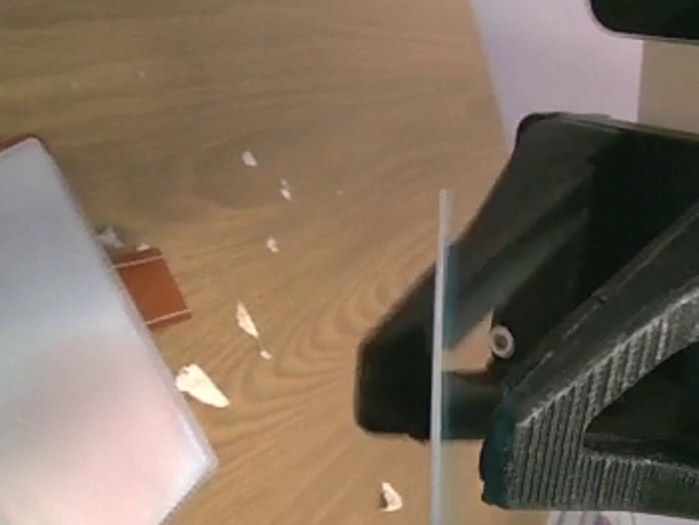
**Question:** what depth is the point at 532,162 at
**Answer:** 14.8 cm

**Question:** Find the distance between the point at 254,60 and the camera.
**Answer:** 31.4 cm

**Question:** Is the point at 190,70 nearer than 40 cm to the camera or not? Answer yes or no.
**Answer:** Yes

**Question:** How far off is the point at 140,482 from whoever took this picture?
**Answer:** 19.8 cm

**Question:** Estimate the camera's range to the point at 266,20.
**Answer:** 32.9 cm

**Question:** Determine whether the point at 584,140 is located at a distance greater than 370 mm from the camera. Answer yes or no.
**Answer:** No

